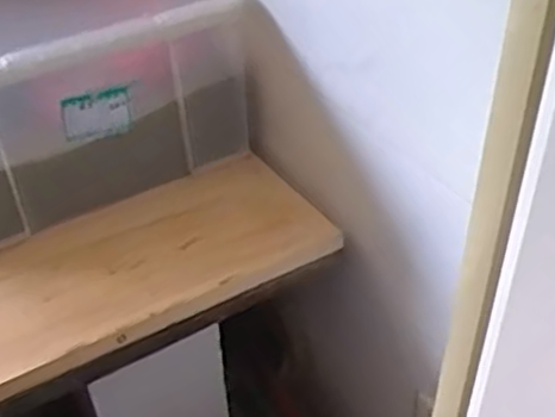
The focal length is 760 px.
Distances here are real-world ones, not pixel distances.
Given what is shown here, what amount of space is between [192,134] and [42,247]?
33.4cm

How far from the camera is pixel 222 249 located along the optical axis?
50.09 inches

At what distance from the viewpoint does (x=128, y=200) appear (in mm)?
1397

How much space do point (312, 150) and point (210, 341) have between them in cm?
50.7

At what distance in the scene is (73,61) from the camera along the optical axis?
1.192 metres

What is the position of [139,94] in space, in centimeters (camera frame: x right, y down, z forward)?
(-22.7, -18.8, 131.9)

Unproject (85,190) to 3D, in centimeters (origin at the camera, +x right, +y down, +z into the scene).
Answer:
(-32.9, -2.9, 135.4)

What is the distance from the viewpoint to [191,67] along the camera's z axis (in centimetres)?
135.6

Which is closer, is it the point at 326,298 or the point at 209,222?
the point at 209,222

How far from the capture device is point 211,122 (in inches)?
56.69

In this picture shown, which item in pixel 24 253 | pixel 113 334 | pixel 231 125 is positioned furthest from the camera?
pixel 231 125

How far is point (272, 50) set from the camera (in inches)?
56.21

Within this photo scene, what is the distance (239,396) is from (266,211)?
0.549 meters

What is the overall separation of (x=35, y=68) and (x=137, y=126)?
0.235 m

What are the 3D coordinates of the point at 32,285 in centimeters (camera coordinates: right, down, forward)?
(-37.9, 12.2, 122.0)

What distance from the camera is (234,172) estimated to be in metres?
1.464

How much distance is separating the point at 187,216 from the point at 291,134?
36.4 cm

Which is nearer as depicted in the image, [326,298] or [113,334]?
[113,334]

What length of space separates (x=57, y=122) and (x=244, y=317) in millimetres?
657

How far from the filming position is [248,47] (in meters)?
1.404

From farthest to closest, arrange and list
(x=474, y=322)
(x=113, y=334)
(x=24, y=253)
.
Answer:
(x=24, y=253) → (x=113, y=334) → (x=474, y=322)

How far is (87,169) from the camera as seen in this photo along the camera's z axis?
1.335m
